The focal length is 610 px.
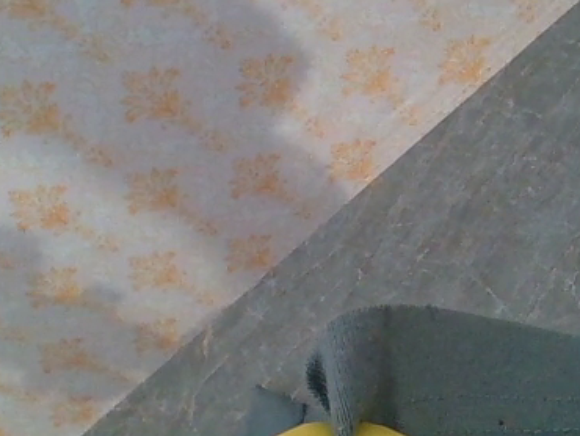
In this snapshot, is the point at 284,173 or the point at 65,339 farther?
the point at 65,339

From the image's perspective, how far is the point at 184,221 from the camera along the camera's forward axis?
0.596 metres

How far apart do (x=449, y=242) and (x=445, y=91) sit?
15.5cm

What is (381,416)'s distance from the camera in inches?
4.03

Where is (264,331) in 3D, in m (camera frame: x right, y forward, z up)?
(-0.025, 0.618, -0.114)

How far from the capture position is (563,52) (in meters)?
0.530

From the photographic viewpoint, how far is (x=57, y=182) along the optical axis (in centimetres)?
54.1

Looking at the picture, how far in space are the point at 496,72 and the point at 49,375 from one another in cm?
55.7

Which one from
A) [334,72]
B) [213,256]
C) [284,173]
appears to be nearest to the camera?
[334,72]

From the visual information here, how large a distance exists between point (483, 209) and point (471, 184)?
3.2 centimetres

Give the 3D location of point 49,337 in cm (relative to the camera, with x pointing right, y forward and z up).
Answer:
(-24.2, 64.3, -12.2)

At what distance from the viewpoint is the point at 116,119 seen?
520mm

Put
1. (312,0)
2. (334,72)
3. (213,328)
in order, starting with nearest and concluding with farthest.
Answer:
(312,0) → (334,72) → (213,328)

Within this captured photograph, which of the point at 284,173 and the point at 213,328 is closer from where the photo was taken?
the point at 284,173

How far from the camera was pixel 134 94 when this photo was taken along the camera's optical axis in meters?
0.510

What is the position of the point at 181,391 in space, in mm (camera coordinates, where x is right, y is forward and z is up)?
(-114, 661, -184)

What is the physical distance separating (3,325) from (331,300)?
0.320 meters

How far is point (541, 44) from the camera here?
55.3cm

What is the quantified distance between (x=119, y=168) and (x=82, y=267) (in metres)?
0.115

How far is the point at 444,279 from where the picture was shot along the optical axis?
1.640ft

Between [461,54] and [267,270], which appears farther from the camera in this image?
[267,270]

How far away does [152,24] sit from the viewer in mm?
479

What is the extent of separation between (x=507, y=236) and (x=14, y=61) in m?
0.398
